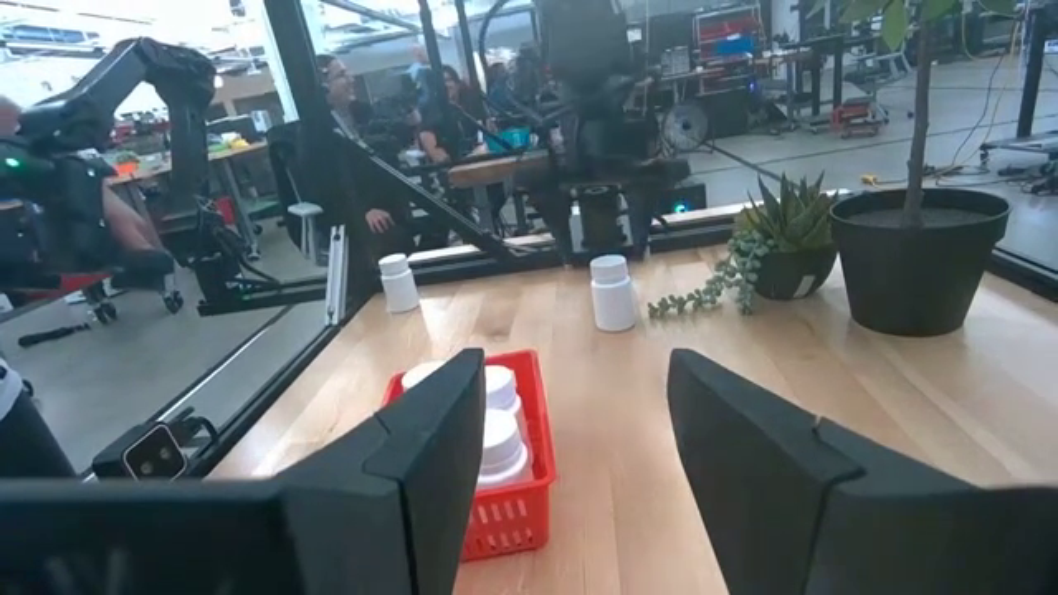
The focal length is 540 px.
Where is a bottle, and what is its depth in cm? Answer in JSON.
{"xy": [399, 280], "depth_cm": 67.3}
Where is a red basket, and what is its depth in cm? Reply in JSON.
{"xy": [508, 528], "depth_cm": 29.3}
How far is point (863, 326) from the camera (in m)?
0.47
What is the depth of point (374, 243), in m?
0.77
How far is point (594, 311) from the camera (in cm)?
59.4
